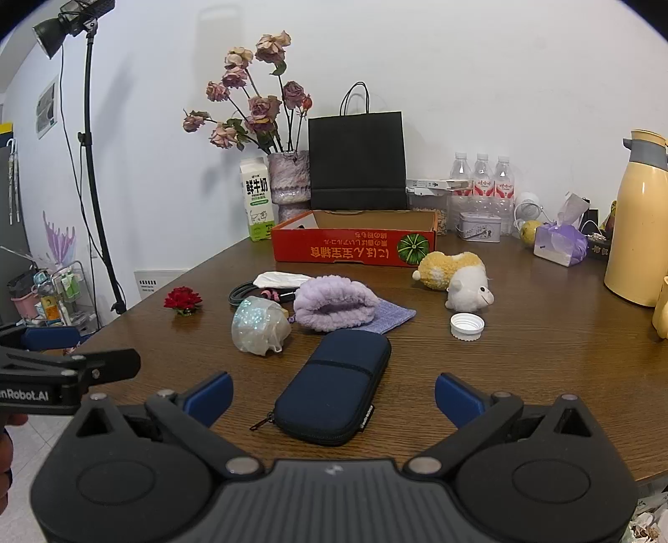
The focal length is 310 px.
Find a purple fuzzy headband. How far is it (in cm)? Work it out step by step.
Pixel: (330, 302)
Opposite edges: (293, 307), (377, 297)
Apparent size = √((377 - 293)² + (307 - 297)²) = 85 px
Physical size ≈ 10.0 cm
Depth = focal length × physical size / apparent size = 310 × 10.0 / 85 = 36.5 cm
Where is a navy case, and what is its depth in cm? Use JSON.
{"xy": [323, 406], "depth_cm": 23.6}
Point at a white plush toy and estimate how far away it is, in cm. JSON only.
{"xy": [469, 295], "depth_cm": 37.6}
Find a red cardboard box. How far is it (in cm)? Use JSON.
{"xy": [381, 238], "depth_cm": 56.0}
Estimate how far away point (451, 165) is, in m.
0.782
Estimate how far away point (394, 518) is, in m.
0.041
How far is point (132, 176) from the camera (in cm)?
106.8
